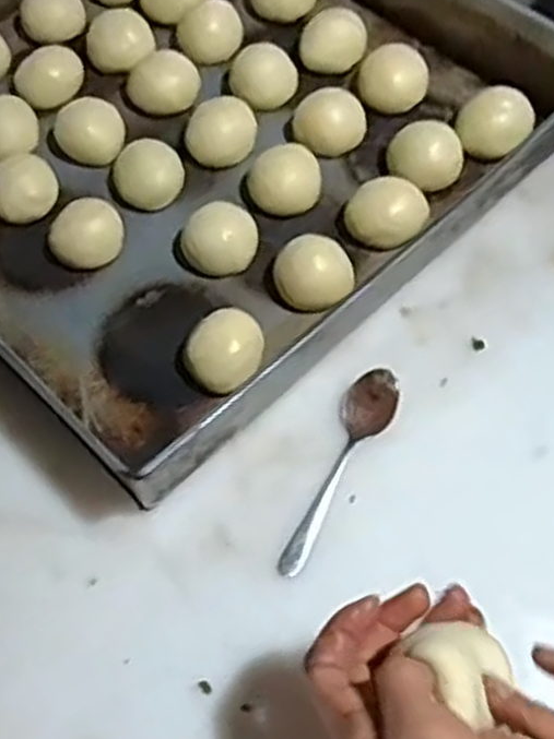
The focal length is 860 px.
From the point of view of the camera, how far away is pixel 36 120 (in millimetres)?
623

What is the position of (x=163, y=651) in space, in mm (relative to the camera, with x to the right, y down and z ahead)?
(-61, 152, 451)

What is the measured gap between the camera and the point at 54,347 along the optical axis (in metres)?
0.542

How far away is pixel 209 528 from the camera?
0.484 meters

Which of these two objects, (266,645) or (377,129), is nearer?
(266,645)

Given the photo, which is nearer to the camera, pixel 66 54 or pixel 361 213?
pixel 361 213

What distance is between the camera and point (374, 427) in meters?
0.513

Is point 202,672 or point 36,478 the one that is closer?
point 202,672

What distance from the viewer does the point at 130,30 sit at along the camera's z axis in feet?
2.115

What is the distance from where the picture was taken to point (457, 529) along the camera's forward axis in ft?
1.607

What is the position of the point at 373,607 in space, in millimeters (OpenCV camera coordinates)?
(42, 106, 380)

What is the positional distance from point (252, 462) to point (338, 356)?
0.089 m

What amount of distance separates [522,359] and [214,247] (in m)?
0.203

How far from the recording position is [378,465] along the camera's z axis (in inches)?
19.85

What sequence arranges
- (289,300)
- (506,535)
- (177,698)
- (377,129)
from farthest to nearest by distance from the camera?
(377,129)
(289,300)
(506,535)
(177,698)

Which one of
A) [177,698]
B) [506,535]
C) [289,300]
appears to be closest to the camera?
[177,698]

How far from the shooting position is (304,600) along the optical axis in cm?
46.7

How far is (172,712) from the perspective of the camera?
436 mm

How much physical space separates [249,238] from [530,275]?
18.2 cm

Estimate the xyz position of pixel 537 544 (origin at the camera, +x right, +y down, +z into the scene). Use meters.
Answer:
(0.144, 0.098, 0.490)

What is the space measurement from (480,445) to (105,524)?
0.729 ft

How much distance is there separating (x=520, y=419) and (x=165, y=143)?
0.298 metres

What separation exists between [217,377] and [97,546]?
0.404 ft
